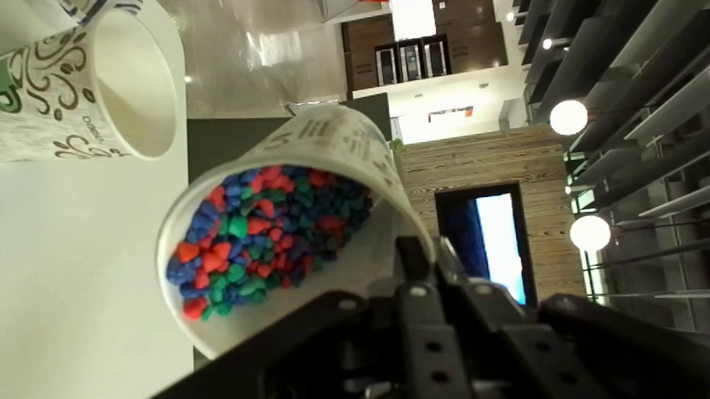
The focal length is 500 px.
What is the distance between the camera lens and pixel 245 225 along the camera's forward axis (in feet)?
0.601

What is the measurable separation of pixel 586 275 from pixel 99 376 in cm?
560.2

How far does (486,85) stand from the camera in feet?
21.532

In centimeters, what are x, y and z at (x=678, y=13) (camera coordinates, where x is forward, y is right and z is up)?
(340.6, 207.4, 119.5)

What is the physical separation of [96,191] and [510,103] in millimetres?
6645

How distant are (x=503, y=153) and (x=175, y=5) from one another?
3.919 m

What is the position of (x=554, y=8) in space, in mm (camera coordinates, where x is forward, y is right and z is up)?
(4763, 1811, 1738)

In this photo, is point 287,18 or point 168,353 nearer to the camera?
point 168,353

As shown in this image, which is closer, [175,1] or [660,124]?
[175,1]

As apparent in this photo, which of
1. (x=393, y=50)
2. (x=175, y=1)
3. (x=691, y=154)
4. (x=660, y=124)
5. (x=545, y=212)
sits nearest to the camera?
(x=175, y=1)

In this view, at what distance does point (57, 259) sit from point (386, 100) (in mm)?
3783

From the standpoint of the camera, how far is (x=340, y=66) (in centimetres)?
714.6

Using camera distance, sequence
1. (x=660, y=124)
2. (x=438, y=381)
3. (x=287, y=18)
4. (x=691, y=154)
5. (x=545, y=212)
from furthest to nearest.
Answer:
(x=545, y=212) → (x=287, y=18) → (x=660, y=124) → (x=691, y=154) → (x=438, y=381)

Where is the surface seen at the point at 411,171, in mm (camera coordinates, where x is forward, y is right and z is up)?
(5558, 613, 305)

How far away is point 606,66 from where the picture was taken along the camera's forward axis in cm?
449.9

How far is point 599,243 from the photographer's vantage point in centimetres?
396.9

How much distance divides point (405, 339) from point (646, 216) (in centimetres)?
476.3

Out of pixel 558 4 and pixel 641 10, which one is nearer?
pixel 641 10

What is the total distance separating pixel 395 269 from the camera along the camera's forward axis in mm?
154

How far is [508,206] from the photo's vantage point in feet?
17.551

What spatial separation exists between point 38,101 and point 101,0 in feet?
0.726

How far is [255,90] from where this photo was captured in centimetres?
346.2

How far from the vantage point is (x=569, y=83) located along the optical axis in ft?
16.607
